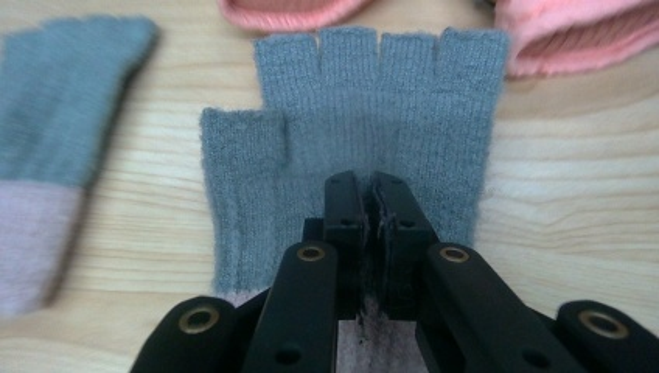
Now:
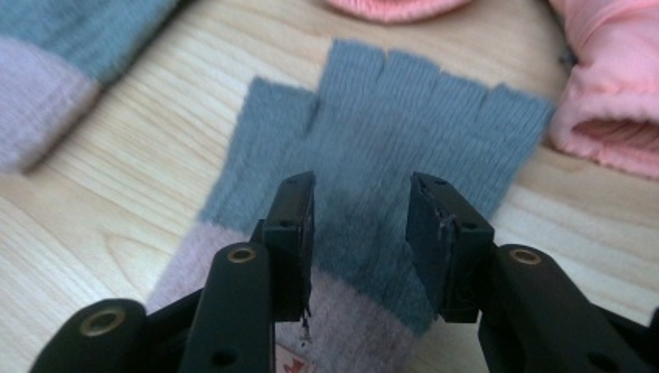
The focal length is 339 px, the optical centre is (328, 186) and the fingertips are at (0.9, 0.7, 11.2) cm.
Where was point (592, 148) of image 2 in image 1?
[537, 65]
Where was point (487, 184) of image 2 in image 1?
[469, 136]
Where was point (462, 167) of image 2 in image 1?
[439, 128]
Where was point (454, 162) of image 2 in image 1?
[430, 126]
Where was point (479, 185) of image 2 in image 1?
[462, 140]
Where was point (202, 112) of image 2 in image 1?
[191, 174]
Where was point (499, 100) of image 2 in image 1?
[451, 45]
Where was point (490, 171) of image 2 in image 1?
[468, 122]
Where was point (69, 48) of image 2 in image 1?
[37, 169]
